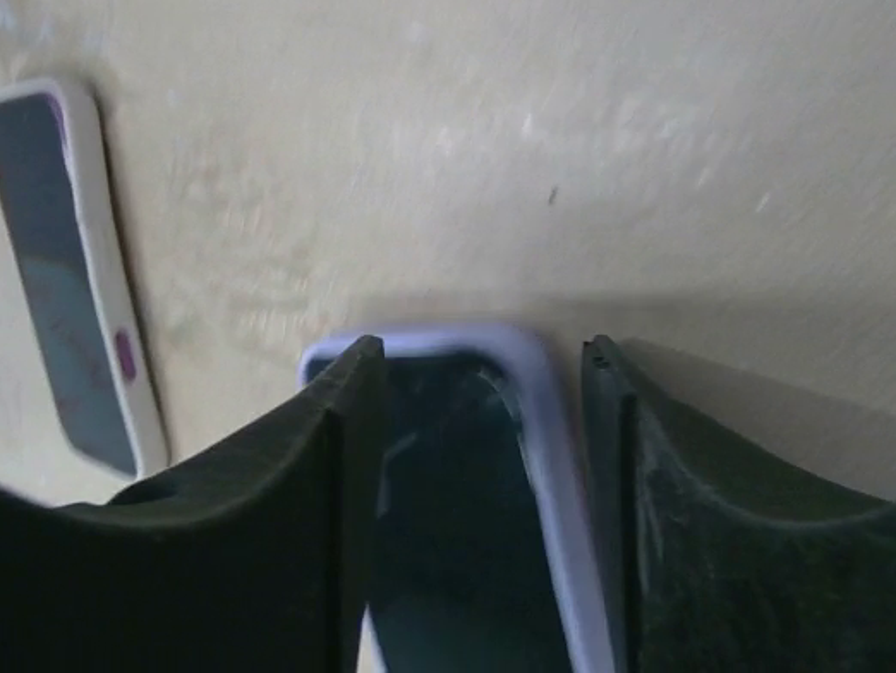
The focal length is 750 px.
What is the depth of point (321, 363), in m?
0.198
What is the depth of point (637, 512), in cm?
9.6
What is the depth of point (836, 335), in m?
0.123
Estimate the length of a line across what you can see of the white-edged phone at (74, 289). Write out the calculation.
Real size ≈ 14.7 cm
Edge pixels: (31, 80), (111, 467)
Size in pixels = √((111 - 31)² + (467 - 80)²) = 395 px
